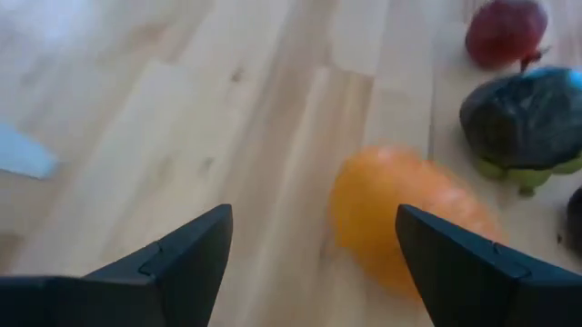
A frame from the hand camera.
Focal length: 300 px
How far past the fingertips, in the pointing direction, is the fruit at (371,205)? Roughly is fine.
0.03m.
For the next grasp on the fruit at (371,205), shift left or shift right?
Right.
